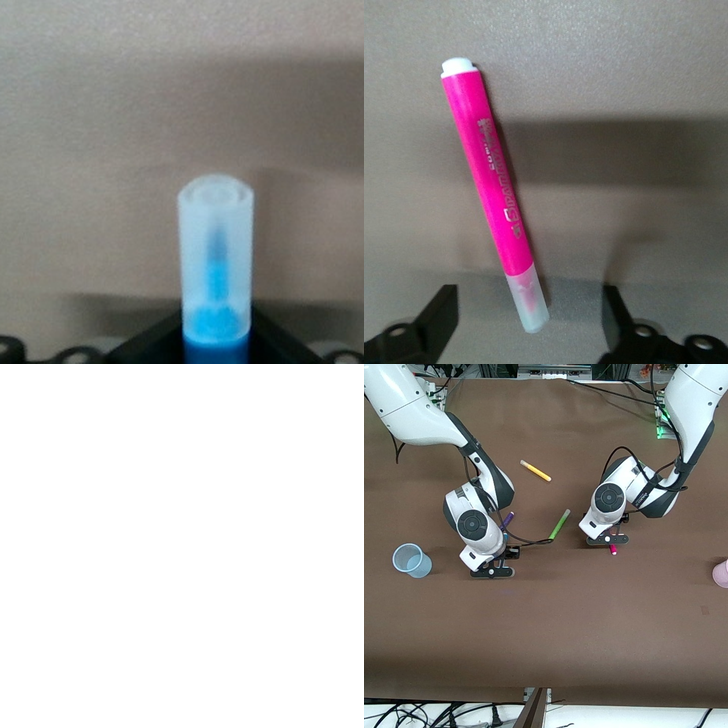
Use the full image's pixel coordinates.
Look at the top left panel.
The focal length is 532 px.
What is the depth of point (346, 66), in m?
0.134
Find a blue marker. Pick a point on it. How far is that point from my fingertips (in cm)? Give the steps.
Where the fingertips would meet: at (227, 317), depth ≈ 16.4 cm
Blue marker: at (214, 259), depth ≈ 12.4 cm
Ahead = object depth - fingertip depth = 12.4 - 16.4 = -4.0 cm
Right of the fingertips ≈ 0.0 cm
Down from the fingertips ≈ -2.8 cm
Total distance = sqrt(ahead^2 + right^2 + down^2) = sqrt((-4.0)^2 + 0.0^2 + (-2.8)^2) = 4.9 cm
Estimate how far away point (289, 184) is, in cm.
14.1
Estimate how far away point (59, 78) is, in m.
0.140
